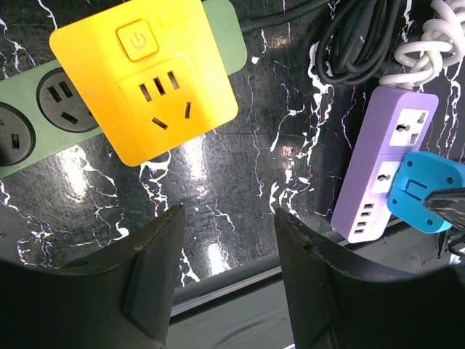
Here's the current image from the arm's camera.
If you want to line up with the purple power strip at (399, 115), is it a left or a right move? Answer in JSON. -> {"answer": "right"}
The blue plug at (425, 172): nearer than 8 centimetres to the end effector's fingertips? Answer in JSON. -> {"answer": false}
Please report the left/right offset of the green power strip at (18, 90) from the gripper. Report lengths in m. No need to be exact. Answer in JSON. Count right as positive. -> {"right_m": -0.11}
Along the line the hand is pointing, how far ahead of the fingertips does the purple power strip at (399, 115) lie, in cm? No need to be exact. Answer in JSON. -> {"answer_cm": 12}
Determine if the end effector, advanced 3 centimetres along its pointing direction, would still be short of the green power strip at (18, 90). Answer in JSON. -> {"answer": true}
